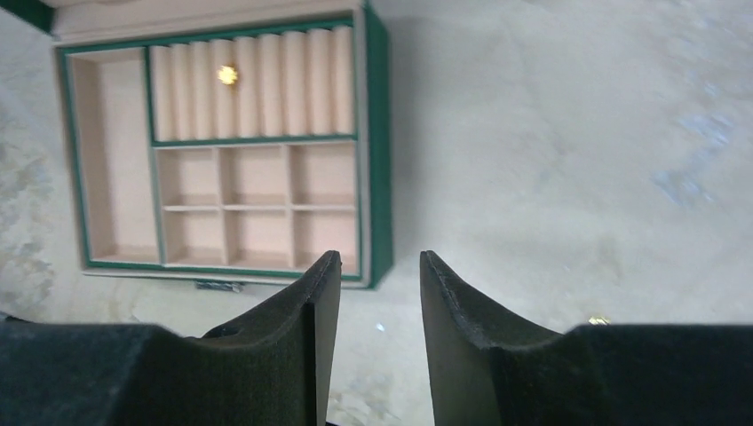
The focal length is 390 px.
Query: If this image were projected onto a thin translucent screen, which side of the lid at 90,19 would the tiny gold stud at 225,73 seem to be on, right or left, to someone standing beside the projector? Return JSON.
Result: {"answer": "right"}
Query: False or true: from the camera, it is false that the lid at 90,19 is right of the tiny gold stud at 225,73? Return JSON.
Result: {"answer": "true"}
